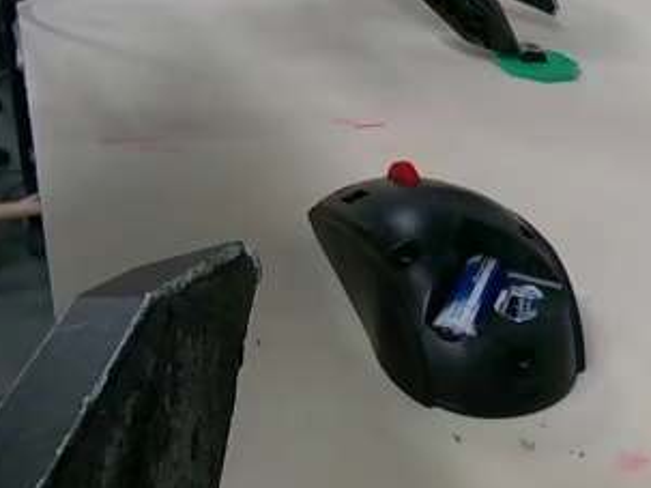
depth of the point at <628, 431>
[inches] 8.3 in.
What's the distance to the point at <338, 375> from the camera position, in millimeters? 230 mm.
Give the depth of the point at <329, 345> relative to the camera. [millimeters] 241 mm.
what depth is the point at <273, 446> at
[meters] 0.206 m.
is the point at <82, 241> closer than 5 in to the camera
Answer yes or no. No.
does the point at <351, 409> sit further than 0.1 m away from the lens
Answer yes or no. Yes.
